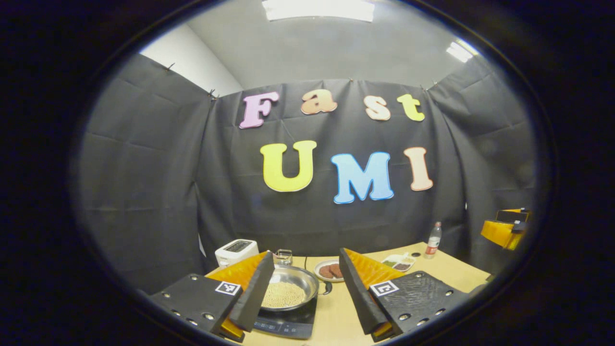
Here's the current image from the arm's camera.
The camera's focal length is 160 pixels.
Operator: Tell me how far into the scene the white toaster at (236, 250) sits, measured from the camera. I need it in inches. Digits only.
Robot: 21.6
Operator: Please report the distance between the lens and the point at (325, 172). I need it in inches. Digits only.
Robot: 36.4
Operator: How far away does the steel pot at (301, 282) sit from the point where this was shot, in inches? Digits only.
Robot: 17.8
